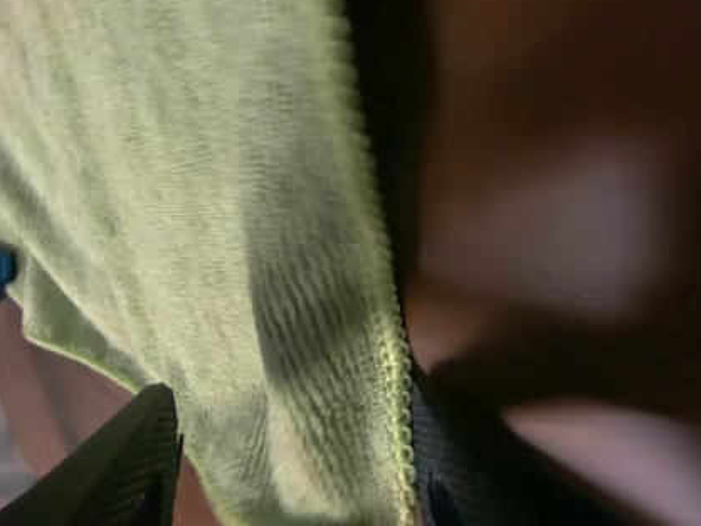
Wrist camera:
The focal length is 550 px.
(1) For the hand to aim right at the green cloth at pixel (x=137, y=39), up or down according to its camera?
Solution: Up.
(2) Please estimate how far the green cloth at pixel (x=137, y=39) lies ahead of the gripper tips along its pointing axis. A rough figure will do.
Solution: 7 cm.
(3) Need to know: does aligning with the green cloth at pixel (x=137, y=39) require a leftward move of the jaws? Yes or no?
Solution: Yes.
